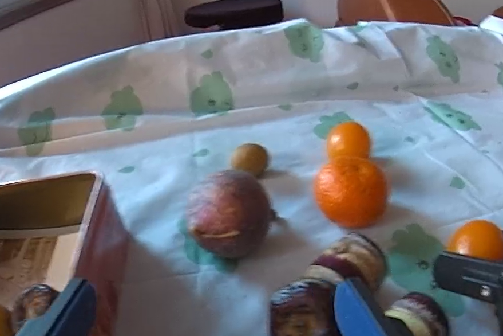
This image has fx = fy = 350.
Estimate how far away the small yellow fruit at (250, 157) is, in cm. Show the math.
True size ≈ 2.6 cm
Opposite edges: (234, 151), (267, 165)
Size in pixels = sqrt((267 - 234)^2 + (165 - 151)^2) = 36 px
Distance = focal length * true size / size in pixels = 350 * 2.6 / 36 = 25.3 cm
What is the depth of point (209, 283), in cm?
18.4
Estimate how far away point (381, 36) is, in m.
0.349
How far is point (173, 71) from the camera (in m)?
0.351
